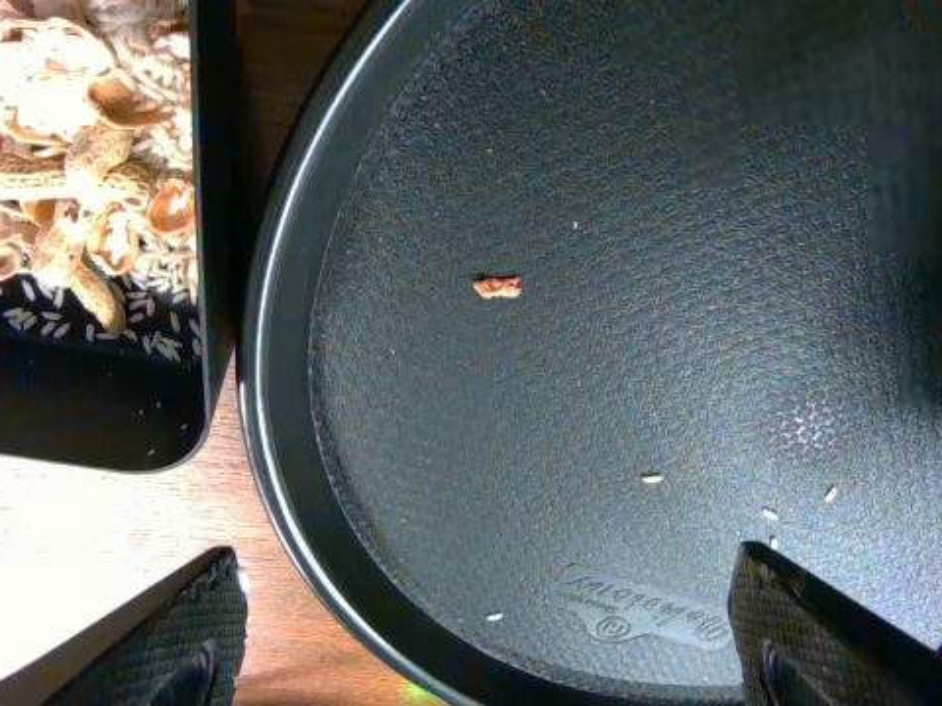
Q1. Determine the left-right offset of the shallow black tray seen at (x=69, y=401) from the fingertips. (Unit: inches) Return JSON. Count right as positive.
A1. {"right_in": -4.7}

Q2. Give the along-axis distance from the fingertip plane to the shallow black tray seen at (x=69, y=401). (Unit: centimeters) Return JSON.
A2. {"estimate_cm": 8.6}

